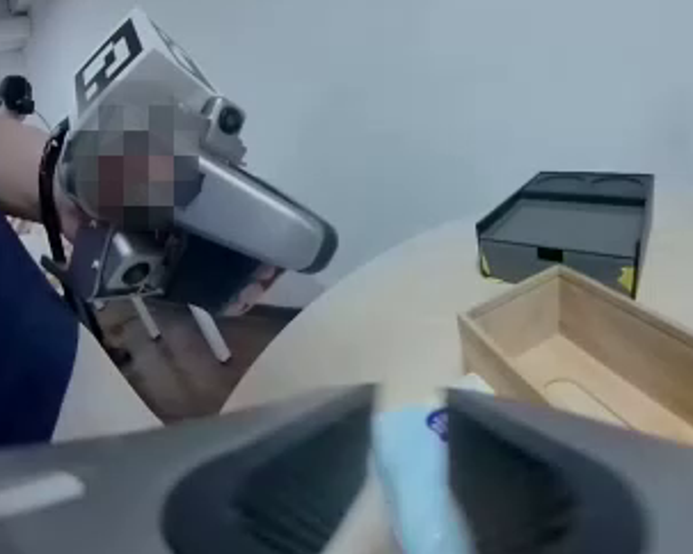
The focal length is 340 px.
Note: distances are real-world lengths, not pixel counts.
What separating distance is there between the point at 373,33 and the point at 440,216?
0.670 m

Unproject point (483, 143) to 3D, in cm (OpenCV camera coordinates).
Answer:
(42.7, -41.9, 97.3)

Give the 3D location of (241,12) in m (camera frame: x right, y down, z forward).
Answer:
(-0.456, -1.016, 1.125)

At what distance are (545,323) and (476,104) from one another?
867mm

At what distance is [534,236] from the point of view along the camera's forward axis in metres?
0.406

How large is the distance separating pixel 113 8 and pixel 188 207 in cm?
224.1

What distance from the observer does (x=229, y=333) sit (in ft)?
6.728

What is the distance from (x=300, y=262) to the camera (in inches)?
5.55

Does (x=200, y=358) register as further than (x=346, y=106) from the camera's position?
Yes

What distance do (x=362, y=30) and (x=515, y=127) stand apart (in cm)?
59.8

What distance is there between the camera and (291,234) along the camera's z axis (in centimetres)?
13.7

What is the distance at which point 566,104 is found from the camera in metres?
0.793

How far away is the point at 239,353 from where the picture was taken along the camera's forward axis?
1.856 metres

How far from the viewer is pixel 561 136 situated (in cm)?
84.7

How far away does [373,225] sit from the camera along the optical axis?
1322mm

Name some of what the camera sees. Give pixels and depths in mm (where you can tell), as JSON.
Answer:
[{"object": "box", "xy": [634, 362], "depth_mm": 229}, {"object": "tissue pack", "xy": [424, 509]}]

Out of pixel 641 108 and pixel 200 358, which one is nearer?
pixel 641 108

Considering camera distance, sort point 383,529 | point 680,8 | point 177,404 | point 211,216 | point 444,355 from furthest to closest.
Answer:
point 177,404 > point 680,8 > point 444,355 > point 383,529 > point 211,216
